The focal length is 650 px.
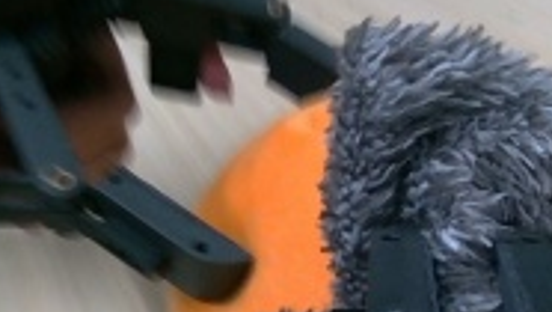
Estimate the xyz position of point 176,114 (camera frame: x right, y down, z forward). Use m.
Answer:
(-0.054, -0.023, 0.390)

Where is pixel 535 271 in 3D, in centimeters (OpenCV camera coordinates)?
(3.2, 1.4, 7.5)

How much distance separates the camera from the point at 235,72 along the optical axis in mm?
414

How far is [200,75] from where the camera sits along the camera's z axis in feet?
0.774

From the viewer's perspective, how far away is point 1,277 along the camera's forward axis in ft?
1.001

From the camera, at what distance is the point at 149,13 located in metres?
0.214

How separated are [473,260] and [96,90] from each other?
16.5 cm

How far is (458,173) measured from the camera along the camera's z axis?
3.37 inches

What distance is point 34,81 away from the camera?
0.178m

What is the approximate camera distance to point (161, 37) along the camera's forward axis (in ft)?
0.730

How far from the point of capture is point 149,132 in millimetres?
380

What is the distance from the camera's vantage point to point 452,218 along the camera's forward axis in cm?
8.6

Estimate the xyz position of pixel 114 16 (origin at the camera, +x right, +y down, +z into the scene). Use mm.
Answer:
(-48, -42, 214)
